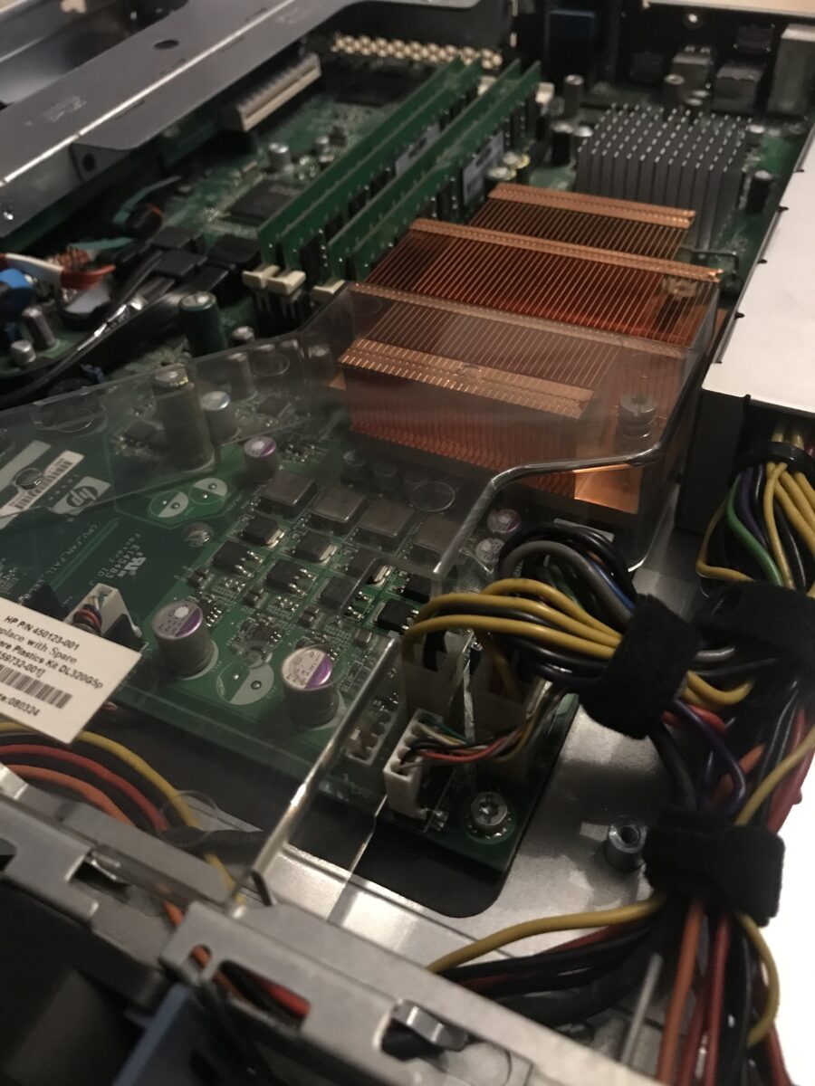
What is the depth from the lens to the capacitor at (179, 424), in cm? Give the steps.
Edge pixels: (167, 366), (195, 469)
True span across the line of sight: about 2.7 cm
Apparent span = sqrt((195 - 167)^2 + (469 - 366)^2) = 107 px
Focal length: about 880 px
Depth = focal length * true span / apparent span = 880 * 2.7 / 107 = 22.2 cm
